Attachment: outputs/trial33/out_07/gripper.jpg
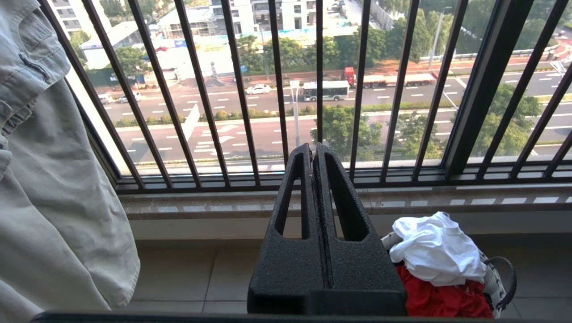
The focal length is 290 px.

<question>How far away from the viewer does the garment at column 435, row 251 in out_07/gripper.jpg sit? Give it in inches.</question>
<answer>31.9 inches</answer>
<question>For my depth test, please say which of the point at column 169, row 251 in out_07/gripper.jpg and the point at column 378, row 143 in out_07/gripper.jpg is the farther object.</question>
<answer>the point at column 169, row 251 in out_07/gripper.jpg</answer>
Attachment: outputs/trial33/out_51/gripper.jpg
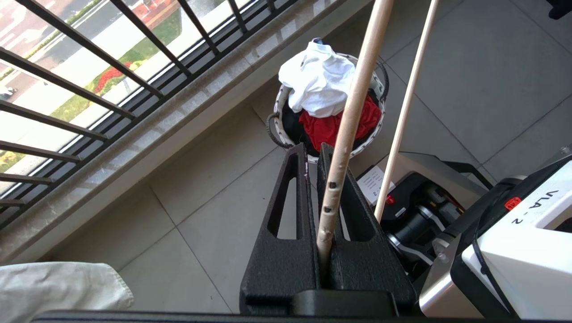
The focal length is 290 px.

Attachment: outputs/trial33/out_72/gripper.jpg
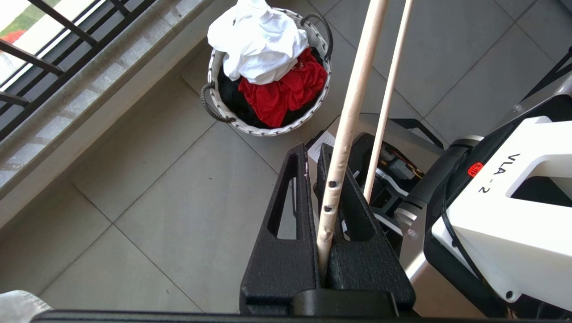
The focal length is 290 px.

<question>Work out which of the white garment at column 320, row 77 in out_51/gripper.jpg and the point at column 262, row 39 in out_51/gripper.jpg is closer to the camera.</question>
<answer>the white garment at column 320, row 77 in out_51/gripper.jpg</answer>
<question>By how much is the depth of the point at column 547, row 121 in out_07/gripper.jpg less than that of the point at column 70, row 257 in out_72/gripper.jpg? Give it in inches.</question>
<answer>6.0 inches</answer>
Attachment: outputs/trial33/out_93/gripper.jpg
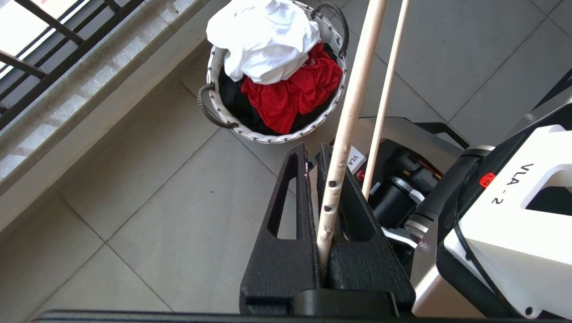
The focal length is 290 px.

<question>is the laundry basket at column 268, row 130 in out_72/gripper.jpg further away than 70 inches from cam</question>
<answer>no</answer>
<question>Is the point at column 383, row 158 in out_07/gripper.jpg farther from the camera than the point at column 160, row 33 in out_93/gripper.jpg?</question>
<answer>yes</answer>
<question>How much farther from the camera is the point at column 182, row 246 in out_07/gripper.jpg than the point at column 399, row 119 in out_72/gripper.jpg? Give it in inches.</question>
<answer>14.3 inches</answer>
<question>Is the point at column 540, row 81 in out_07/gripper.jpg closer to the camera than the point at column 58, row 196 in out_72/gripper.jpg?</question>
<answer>yes</answer>
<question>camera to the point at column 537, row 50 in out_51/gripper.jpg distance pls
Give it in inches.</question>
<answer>48.2 inches</answer>
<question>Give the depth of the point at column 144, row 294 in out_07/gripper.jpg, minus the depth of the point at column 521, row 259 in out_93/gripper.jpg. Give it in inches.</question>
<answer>37.6 inches</answer>
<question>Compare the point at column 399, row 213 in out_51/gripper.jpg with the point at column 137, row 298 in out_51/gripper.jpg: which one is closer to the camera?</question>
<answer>the point at column 399, row 213 in out_51/gripper.jpg</answer>
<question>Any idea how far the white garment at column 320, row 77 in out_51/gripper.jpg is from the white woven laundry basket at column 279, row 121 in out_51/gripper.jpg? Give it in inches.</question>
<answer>7.9 inches</answer>
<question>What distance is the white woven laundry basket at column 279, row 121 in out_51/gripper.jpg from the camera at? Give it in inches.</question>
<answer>38.8 inches</answer>
